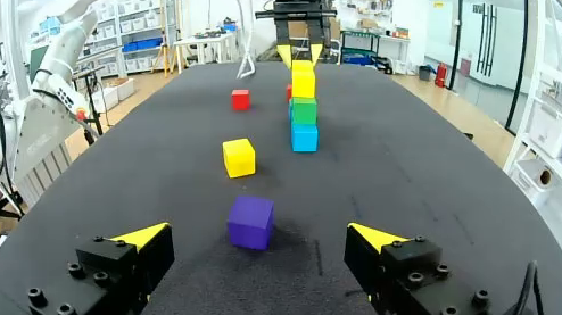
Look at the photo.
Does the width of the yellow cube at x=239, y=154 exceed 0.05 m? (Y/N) N
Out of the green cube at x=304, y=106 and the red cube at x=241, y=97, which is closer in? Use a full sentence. In the comparison between the green cube at x=304, y=106 and the red cube at x=241, y=97, the closer to the camera is the green cube.
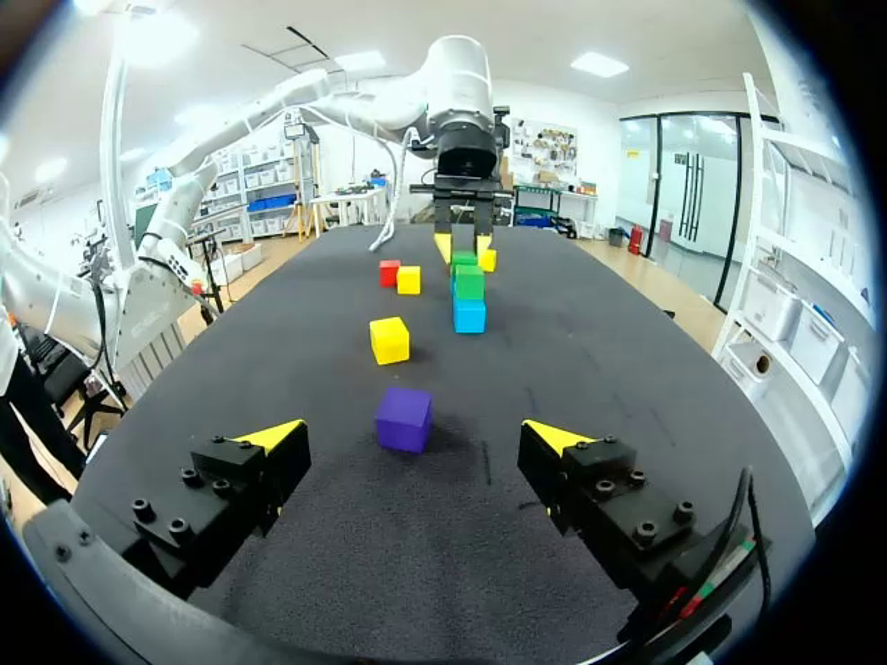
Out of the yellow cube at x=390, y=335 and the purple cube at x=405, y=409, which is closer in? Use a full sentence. In the comparison between the yellow cube at x=390, y=335 and the purple cube at x=405, y=409, the closer to the camera is the purple cube.
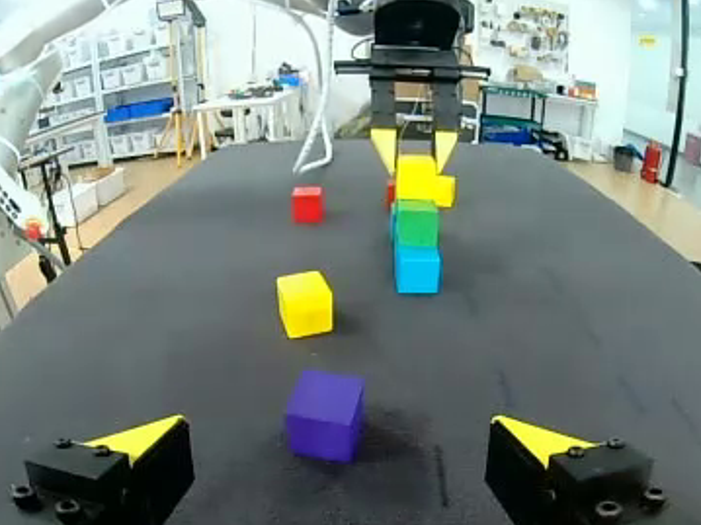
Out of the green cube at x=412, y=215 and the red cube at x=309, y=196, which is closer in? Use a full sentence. In the comparison between the green cube at x=412, y=215 and the red cube at x=309, y=196, the closer to the camera is the green cube.
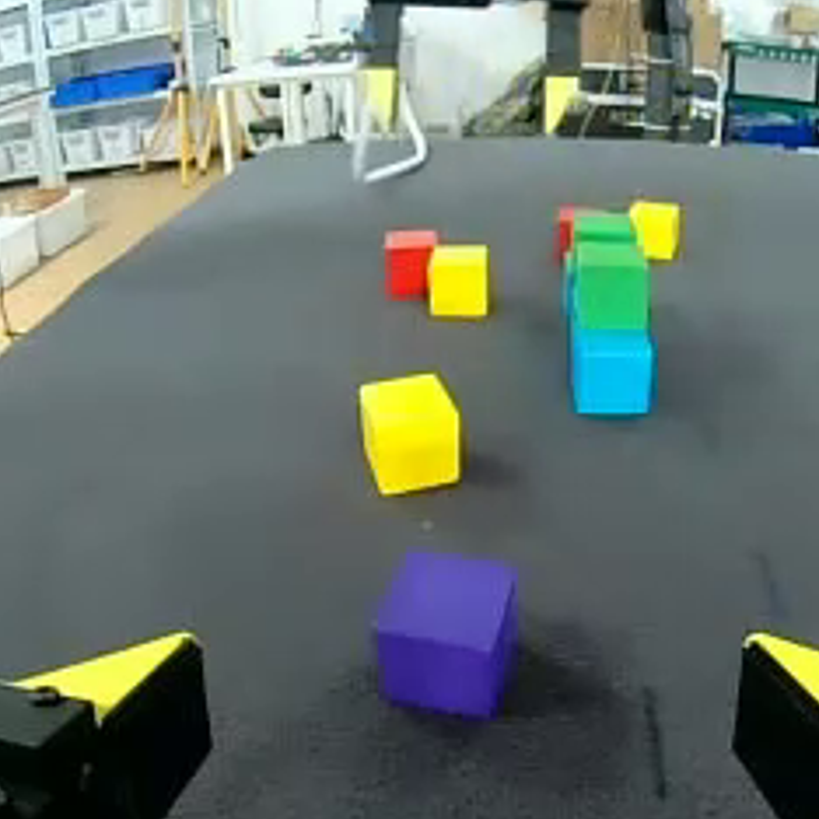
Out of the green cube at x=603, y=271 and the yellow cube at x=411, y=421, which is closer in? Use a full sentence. In the comparison between the green cube at x=603, y=271 and the yellow cube at x=411, y=421, the closer to the camera is the yellow cube.
